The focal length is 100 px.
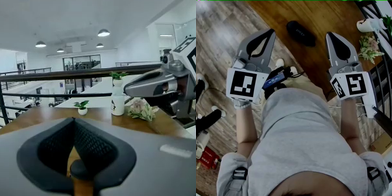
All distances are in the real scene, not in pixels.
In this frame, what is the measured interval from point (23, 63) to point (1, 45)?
203.1 cm

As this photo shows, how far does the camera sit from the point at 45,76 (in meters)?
0.765

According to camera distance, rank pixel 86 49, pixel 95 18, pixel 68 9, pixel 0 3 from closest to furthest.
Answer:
pixel 0 3
pixel 68 9
pixel 95 18
pixel 86 49

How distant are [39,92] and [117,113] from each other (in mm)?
6025

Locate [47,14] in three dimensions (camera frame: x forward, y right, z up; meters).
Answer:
(2.394, -1.720, 3.019)

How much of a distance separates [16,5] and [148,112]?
13.149 ft

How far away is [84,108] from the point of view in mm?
655

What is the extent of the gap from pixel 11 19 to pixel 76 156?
4575 mm

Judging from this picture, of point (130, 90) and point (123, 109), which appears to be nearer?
point (130, 90)

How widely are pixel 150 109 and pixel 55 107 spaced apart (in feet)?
2.144

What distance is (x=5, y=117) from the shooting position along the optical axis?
0.985m

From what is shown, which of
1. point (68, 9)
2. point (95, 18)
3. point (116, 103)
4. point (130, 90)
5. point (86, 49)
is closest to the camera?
point (130, 90)

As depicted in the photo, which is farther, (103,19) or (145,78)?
(103,19)

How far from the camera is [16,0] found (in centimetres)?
124.2

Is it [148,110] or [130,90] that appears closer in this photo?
[130,90]

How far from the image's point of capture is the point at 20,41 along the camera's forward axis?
297.4cm

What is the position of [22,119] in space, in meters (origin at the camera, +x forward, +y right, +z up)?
(0.540, -0.477, -0.173)

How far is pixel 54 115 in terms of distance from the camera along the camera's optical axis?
642 millimetres

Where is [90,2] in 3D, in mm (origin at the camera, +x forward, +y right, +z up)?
(2296, -55, 3089)

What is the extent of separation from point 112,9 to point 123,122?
404.4 cm

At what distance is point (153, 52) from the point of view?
298.5 cm

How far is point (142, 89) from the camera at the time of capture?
0.194m

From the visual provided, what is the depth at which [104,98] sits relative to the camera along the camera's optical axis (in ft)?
3.070
